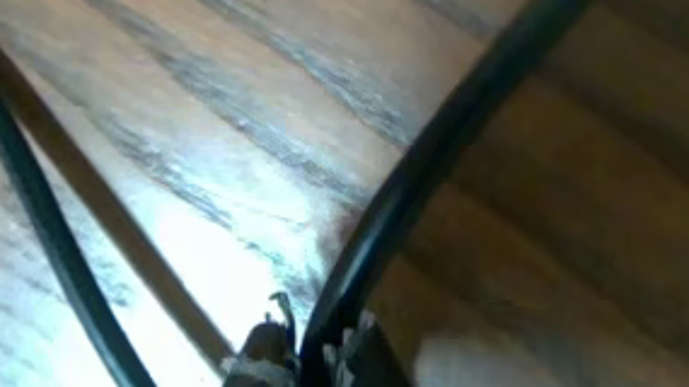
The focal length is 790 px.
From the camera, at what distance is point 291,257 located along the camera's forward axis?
0.362 ft

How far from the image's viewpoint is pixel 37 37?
0.361 ft

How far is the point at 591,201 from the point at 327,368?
0.137 feet

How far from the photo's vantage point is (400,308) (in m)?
0.11

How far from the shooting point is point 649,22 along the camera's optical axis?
95 mm

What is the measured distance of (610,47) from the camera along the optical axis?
0.317 feet

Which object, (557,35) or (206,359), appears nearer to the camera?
(557,35)

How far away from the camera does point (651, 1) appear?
0.09 meters

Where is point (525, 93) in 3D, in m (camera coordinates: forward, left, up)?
(0.100, -0.023, 0.013)

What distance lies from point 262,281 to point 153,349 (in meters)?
0.02

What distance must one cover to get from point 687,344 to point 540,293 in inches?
0.74

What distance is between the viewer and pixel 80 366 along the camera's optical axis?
12.1cm

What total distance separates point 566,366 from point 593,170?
0.086 ft

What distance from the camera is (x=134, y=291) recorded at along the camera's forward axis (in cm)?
11.6

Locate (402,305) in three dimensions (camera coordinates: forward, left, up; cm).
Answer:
(10.9, -0.8, -1.5)

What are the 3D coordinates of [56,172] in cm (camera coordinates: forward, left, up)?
(11.4, 4.3, 0.3)

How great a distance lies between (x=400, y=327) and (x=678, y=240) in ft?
0.12

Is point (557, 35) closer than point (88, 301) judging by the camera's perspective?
Yes

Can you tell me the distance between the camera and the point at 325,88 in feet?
0.34
